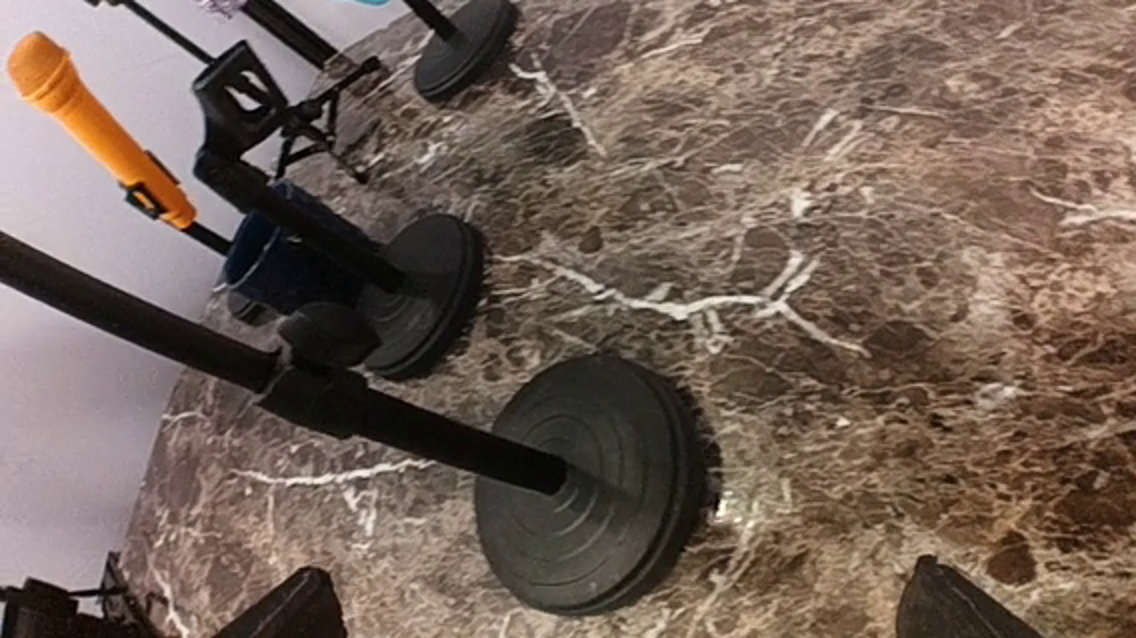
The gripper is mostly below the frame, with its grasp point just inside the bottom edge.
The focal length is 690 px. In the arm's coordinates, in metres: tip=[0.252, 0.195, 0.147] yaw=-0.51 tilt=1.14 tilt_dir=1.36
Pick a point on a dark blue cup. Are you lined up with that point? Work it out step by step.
Dark blue cup: pixel (273, 267)
Where the gripper would land if lowered vertically: (866, 634)
Error right in the image ~ -0.324 m
Error up in the image ~ 0.228 m
Image right, in the arm's axes = (cos(yaw), sin(yaw)) = (cos(-0.51), sin(-0.51)) = (0.873, -0.488)
Image up, in the arm's axes = (-sin(yaw), cos(yaw)) = (0.488, 0.873)
Move = error right * image right + error up * image up = -0.324 * (0.873, -0.488) + 0.228 * (0.488, 0.873) = (-0.172, 0.357) m
Target = tip + move = (0.252, 0.195) + (-0.172, 0.357) = (0.080, 0.552) m
Distance to move = sqrt((-0.172)**2 + 0.357**2) = 0.396 m
Lined up (within 0.02 m)? 0.396 >= 0.02, so no
